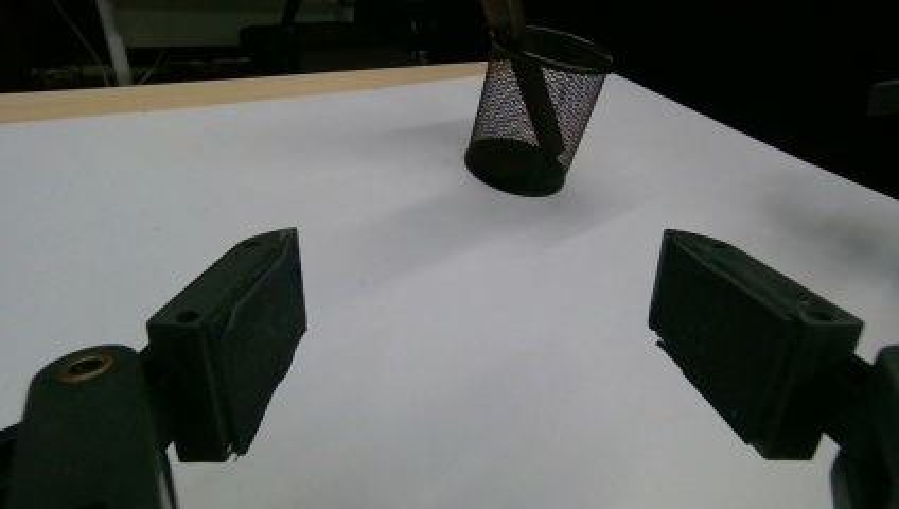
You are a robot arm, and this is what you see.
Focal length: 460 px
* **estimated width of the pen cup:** 7.6 cm
